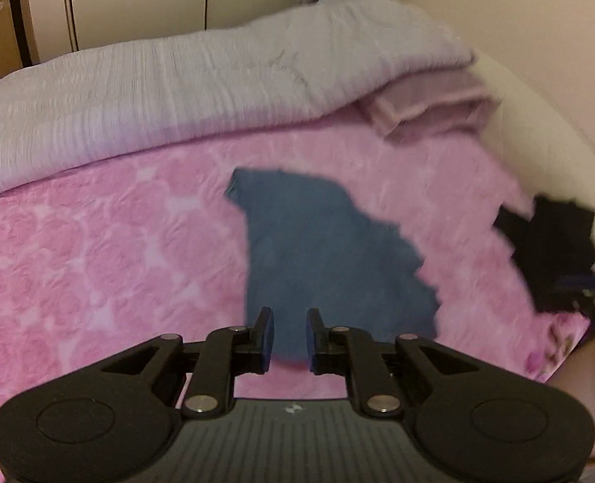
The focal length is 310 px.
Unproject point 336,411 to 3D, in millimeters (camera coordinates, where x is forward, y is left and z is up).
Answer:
(61, -9, -37)

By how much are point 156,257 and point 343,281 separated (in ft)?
1.054

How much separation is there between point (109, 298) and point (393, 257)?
0.486 metres

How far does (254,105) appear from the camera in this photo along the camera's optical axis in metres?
0.680

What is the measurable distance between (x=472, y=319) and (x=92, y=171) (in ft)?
2.831

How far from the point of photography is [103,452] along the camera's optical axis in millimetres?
40

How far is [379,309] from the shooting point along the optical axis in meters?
0.424

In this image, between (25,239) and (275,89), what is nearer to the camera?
(25,239)

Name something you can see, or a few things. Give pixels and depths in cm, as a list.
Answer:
- grey blanket [173, 98]: 62.7 cm
- black garment [549, 248]: 54.5 cm
- pink bedspread [90, 265]: 47.4 cm

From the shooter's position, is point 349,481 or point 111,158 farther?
point 111,158

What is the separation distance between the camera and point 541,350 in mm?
483

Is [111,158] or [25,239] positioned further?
[111,158]

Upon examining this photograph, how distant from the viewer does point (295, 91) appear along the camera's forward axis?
716 mm

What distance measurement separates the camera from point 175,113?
24.40 inches

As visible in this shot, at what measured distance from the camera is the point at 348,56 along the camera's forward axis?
28.19 inches

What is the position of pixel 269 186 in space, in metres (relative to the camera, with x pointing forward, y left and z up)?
(0.577, 0.052, 0.102)

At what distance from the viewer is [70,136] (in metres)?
0.535

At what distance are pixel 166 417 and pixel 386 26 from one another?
1.012 m
